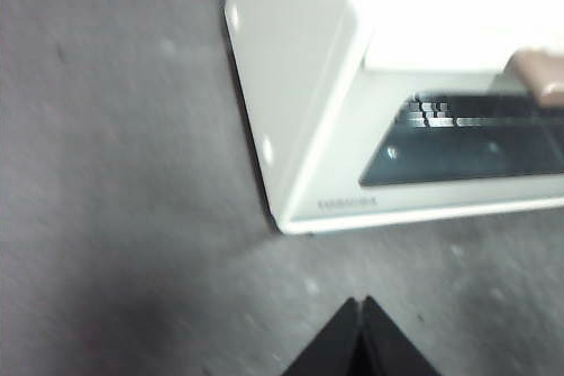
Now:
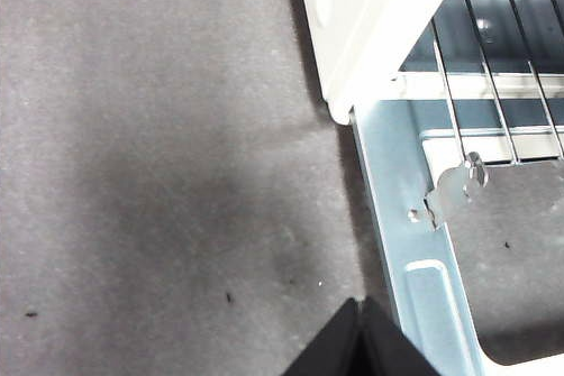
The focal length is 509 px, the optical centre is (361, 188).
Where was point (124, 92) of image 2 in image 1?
[123, 222]
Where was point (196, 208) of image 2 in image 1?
[179, 305]
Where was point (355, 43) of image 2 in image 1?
[291, 181]
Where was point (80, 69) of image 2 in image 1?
[89, 207]
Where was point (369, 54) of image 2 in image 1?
[301, 189]
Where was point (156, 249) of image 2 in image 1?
[150, 339]
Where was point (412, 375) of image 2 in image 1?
on the gripper
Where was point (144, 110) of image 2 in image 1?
[138, 234]
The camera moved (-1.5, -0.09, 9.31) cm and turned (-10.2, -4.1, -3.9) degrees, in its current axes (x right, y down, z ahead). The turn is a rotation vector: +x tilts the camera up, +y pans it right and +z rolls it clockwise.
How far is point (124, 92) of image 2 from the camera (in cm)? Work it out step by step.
Same point in image 1: (123, 222)
Lens distortion: small
Without the rotation = (123, 222) rotated by (10.2, 4.1, 3.9) degrees = (166, 117)
Disparity in x = 166 - 124 = 42 px
Pixels from centre = 166 - 361 = -195 px
Depth = (focal length * move right - pixels from centre * move ahead) / disparity = (509 * (-1.5) - (-195) * 9.31) / 42 = (-763.5 - (-1815.45)) / 42 = 1051.95 / 42 = 25.0 cm
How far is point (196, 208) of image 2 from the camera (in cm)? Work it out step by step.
Same point in image 1: (179, 305)
Lens distortion: small
Without the rotation = (179, 305) rotated by (10.2, 4.1, 3.9) degrees = (219, 200)
Disparity in x = 219 - 196 = 23 px
Pixels from centre = 219 - 361 = -142 px
Depth = (focal length * move right - pixels from centre * move ahead) / disparity = (509 * (-1.5) - (-142) * 9.31) / 23 = (-763.5 - (-1322.02)) / 23 = 558.52 / 23 = 24.3 cm
